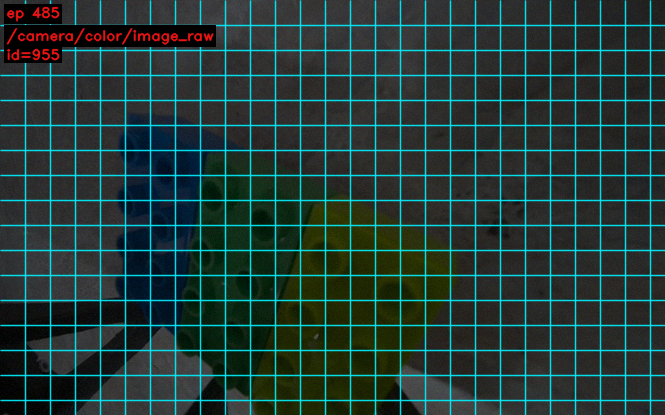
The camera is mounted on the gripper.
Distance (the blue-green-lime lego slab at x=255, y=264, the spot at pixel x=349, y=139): 0.05 m
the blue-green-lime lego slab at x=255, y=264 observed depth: 0.07 m
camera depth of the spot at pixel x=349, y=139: 0.10 m
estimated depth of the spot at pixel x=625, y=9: 0.07 m
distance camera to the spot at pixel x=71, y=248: 0.20 m
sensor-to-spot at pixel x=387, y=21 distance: 0.09 m
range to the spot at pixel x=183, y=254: 0.09 m
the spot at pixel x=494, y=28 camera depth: 0.08 m
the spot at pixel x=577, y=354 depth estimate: 0.09 m
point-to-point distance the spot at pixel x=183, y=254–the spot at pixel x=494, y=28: 0.11 m
